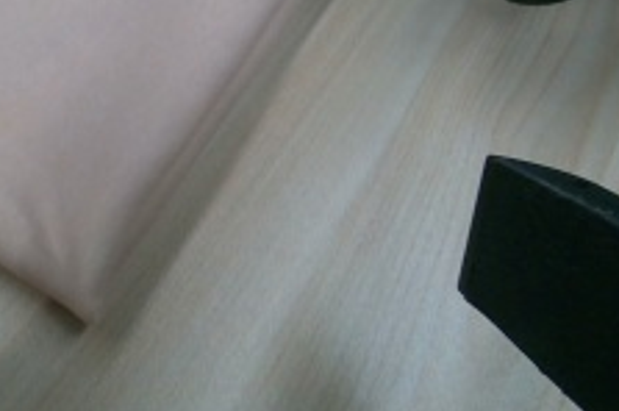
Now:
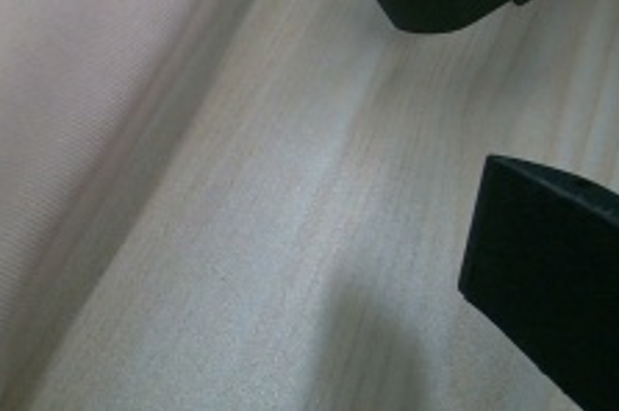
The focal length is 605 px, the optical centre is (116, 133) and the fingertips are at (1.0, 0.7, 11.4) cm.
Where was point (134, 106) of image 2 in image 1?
[214, 103]
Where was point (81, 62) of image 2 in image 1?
[173, 66]
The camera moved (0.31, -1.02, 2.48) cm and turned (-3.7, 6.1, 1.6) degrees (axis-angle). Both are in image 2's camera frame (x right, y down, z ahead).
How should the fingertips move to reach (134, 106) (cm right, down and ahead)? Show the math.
Same point in image 1: (214, 103)
Lens distortion: small
Corrected for the turn = (214, 103) rotated by (3.7, -6.1, -1.6) degrees = (148, 62)
Disparity in y = 62 - 106 = -44 px
Pixels from centre = 62 - 133 = -71 px
Depth = (focal length * move down - pixels from centre * move ahead) / disparity = (605 * (-1.02) - (-71) * 2.48) / (-44) = (-617.1 - (-176.08)) / (-44) = -441.02 / (-44) = 10.0 cm
Right of the camera = (x - centre x) * depth / focal length = (134 - 116) * 10.0 / 605 = 0.3 cm
Down from the camera = (y - centre y) * depth / focal length = (106 - 133) * 10.0 / 605 = -0.4 cm
Offset = (right, down, depth) - fingertips = (0.3, -0.4, 10.0) - (1.0, 0.7, 11.4) = (-0.7, -1.1, -1.4) cm
Between the fingers? maybe
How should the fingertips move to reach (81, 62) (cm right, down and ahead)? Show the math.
Same point in image 1: (173, 66)
Lens distortion: small
Corrected for the turn = (173, 66) rotated by (3.7, -6.1, -1.6) degrees = (106, 26)
Disparity in y = 26 - 62 = -36 px
Pixels from centre = 26 - 133 = -107 px
Depth = (focal length * move down - pixels from centre * move ahead) / disparity = (605 * (-1.02) - (-107) * 2.48) / (-36) = (-617.1 - (-265.36)) / (-36) = -351.74 / (-36) = 9.8 cm
Right of the camera = (x - centre x) * depth / focal length = (81 - 116) * 9.8 / 605 = -0.6 cm
Down from the camera = (y - centre y) * depth / focal length = (62 - 133) * 9.8 / 605 = -1.2 cm
Offset = (right, down, depth) - fingertips = (-0.6, -1.2, 9.8) - (1.0, 0.7, 11.4) = (-1.6, -1.9, -1.6) cm
Between the fingers? no
